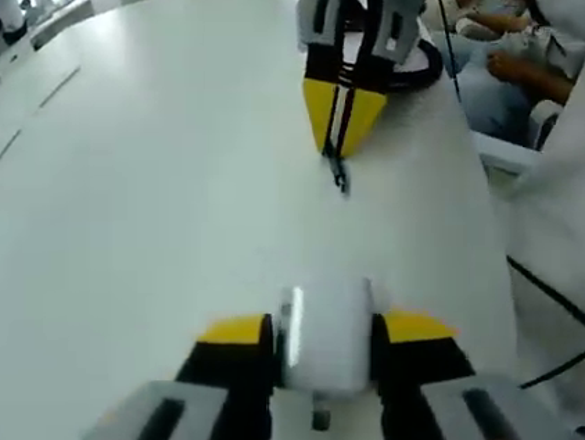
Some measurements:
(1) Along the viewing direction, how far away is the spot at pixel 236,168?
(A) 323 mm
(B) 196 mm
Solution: B
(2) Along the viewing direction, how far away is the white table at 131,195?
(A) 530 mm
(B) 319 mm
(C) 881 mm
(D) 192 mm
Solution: D
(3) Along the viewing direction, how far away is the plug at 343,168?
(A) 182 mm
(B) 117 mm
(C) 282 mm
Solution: A
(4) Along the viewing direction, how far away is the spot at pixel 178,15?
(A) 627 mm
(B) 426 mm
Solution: B
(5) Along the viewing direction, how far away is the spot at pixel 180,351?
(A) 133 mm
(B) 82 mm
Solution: A
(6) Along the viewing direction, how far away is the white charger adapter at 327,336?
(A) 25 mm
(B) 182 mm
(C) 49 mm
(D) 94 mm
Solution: D
